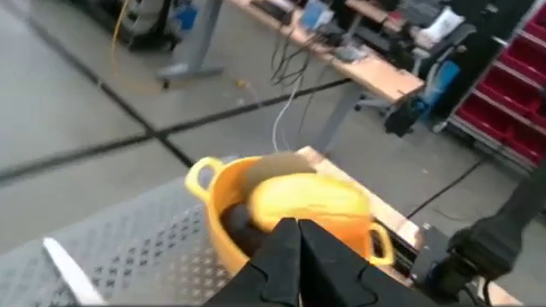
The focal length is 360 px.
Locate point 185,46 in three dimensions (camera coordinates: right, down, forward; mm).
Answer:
(-790, -965, 3307)

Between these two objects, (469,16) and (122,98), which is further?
(469,16)

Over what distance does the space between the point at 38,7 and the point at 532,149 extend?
4892 mm

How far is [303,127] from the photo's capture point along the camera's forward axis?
287.7 cm

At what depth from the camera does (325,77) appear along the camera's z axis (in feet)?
12.442

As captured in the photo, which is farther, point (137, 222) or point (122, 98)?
point (122, 98)

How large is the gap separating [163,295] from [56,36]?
289.4cm

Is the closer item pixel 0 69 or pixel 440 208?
pixel 0 69

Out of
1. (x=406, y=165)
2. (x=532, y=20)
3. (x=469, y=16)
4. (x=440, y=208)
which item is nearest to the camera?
(x=440, y=208)

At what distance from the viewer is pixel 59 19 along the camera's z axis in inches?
110.38

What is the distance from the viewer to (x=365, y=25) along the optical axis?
438.3 cm

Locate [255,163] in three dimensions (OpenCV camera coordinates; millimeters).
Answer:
(-17, 10, 340)

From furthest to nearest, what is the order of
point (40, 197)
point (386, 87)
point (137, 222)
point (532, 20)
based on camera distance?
point (532, 20)
point (386, 87)
point (40, 197)
point (137, 222)

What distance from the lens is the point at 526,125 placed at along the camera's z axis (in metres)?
3.920

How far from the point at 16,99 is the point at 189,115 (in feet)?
3.221

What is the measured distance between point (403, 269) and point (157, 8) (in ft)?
9.206

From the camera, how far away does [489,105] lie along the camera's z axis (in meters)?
4.067

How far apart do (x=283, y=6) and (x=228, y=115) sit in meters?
0.838

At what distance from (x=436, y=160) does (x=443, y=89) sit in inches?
38.29

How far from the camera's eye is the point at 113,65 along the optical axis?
2.589m

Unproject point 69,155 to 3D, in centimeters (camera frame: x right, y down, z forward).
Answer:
(-100.3, 1.1, 175.3)

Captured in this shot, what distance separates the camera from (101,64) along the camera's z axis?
2533 millimetres

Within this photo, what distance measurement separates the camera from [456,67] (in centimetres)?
409.1
